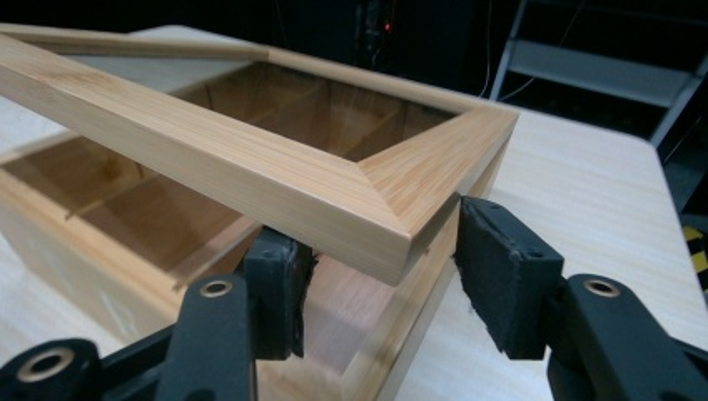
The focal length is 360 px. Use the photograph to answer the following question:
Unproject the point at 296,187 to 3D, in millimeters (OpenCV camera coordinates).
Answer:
(-12, -3, 79)

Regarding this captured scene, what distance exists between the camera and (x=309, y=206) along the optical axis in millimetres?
79

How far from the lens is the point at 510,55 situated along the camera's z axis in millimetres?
1807

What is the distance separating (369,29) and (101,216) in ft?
6.702

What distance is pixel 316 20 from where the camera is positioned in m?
1.657

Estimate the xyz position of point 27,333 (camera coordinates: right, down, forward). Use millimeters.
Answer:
(-174, 71, 193)

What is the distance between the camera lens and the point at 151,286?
0.426ft

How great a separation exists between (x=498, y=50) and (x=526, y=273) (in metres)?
2.215

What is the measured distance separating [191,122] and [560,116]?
7.949ft

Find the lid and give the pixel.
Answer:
[393,201]

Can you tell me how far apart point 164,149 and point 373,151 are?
16.5 cm

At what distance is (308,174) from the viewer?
85mm

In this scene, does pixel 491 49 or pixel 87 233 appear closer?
pixel 87 233

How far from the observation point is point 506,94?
2068 mm

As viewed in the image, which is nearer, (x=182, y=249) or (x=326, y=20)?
(x=182, y=249)

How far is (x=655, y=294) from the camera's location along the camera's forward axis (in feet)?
0.795

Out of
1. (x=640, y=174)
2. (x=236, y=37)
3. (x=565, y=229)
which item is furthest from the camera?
(x=236, y=37)

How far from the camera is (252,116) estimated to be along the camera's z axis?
0.327 meters
